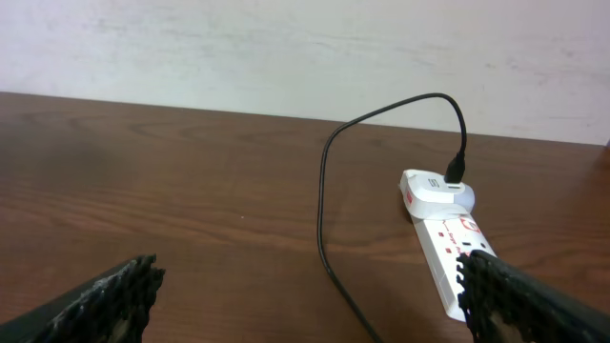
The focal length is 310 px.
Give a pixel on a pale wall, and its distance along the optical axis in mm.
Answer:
(285, 48), 552 mm

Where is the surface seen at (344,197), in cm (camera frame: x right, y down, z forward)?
(5.4, 3.6, 39.6)

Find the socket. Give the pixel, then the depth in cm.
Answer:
(443, 237), 30.5 cm

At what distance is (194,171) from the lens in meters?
0.432

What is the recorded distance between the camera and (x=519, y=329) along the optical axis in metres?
0.066

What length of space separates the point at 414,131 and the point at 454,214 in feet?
0.959

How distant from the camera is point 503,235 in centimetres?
35.7

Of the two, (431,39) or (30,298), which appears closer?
(30,298)

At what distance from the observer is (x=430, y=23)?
1.695 feet

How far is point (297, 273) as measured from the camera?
29.1 cm

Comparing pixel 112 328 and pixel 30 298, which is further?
pixel 30 298

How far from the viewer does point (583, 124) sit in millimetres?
591

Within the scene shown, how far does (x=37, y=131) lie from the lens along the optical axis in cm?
50.8

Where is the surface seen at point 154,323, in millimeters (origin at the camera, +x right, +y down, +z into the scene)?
(-117, 122, 243)

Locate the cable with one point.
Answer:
(322, 191)

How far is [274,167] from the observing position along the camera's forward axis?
1.478ft

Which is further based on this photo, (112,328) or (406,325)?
(406,325)

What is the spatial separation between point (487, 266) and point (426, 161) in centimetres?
43.5

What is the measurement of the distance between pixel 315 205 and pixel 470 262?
298mm

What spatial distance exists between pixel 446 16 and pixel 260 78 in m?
0.337
